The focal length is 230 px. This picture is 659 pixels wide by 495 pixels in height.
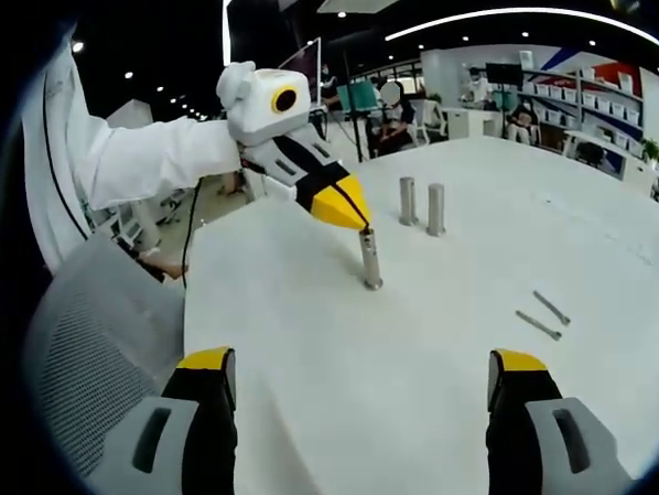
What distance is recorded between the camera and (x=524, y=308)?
0.499 ft

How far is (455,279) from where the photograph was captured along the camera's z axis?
0.678ft

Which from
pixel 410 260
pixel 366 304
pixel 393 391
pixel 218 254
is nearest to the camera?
pixel 393 391

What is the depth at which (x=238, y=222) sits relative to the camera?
45.9 centimetres

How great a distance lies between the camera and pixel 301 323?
210 millimetres

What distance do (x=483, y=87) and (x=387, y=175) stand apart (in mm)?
4070

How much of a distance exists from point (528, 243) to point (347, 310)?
0.790ft

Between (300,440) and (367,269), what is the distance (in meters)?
0.158

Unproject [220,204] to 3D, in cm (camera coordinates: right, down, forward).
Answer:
(-165.5, -64.6, 323.3)

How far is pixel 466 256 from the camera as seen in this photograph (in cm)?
23.0

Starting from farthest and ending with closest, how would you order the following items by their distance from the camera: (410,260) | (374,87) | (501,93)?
1. (501,93)
2. (374,87)
3. (410,260)

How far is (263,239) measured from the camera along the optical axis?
365 millimetres

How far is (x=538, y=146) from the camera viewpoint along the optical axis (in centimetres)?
248.1

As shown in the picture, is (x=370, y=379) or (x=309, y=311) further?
(x=309, y=311)

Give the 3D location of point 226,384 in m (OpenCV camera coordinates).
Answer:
(-0.046, 0.058, 0.081)

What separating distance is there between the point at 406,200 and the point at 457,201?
0.117 metres

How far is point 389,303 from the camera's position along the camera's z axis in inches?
8.10

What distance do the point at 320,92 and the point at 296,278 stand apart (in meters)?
0.575

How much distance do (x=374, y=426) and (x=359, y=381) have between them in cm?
3.7

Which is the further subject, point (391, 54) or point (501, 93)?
point (391, 54)

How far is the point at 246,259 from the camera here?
0.328 m

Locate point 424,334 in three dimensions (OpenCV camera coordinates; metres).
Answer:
(0.076, 0.071, 0.169)

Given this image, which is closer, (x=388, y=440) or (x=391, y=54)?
(x=388, y=440)
